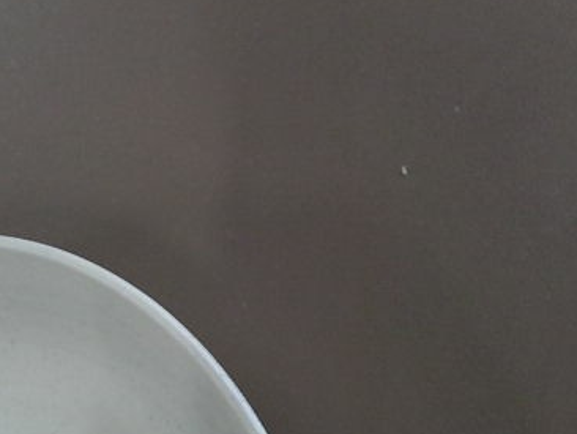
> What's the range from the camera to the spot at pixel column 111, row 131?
about 9.0 inches
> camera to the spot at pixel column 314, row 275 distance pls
about 7.6 inches
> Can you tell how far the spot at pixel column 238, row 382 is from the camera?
about 7.6 inches
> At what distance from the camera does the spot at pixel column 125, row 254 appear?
about 8.5 inches
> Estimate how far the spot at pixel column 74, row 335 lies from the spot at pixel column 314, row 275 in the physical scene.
about 2.6 inches
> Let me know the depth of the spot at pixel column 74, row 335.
about 7.5 inches
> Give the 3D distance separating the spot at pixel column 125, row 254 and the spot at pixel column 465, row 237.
about 3.9 inches
